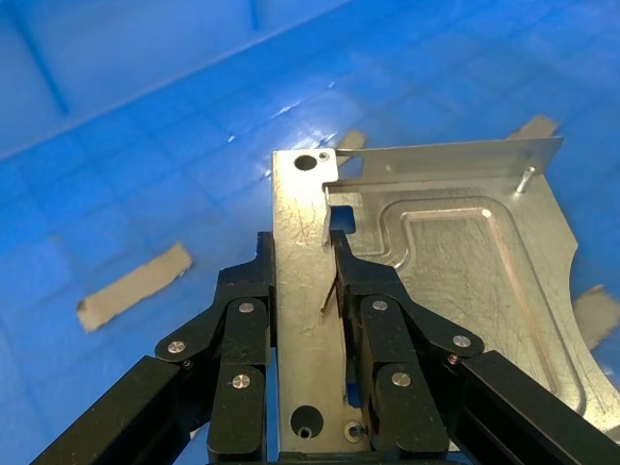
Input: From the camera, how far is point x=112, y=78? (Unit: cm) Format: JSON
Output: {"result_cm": 30.4}
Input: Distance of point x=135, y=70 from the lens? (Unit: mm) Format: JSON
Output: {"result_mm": 311}
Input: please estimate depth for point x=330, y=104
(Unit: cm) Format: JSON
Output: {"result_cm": 32.4}
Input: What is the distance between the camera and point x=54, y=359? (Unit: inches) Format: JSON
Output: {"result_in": 8.3}
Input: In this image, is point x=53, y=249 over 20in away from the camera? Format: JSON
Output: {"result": false}
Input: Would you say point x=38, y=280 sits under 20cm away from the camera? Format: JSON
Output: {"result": false}
